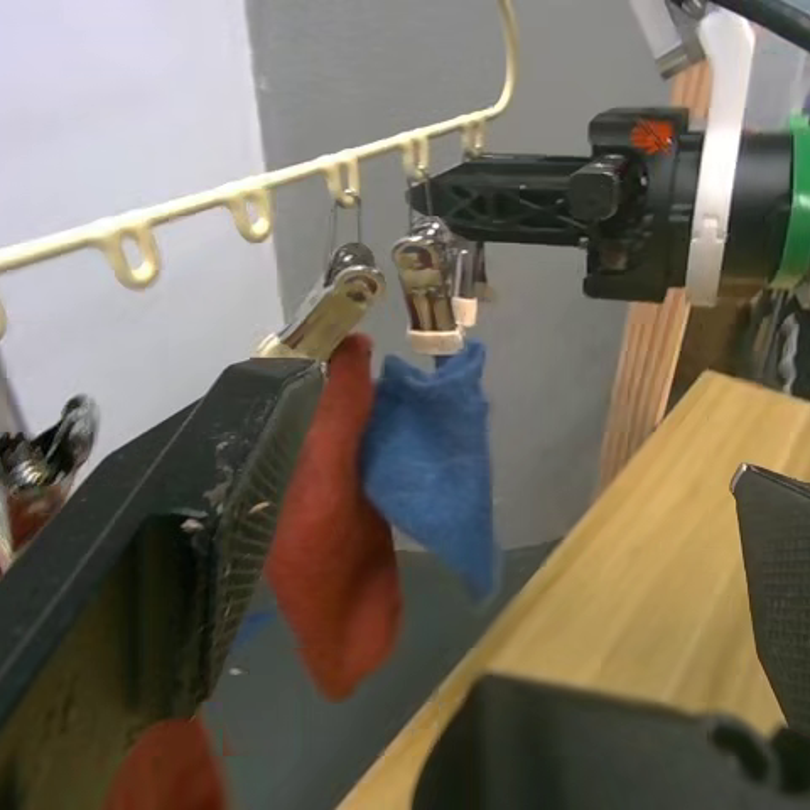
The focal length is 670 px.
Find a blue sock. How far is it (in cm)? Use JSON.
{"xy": [427, 473], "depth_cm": 25.2}
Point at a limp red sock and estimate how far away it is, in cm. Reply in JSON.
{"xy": [336, 583], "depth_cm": 25.4}
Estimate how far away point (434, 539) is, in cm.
25.5
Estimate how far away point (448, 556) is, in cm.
25.9
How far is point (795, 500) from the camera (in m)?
0.091
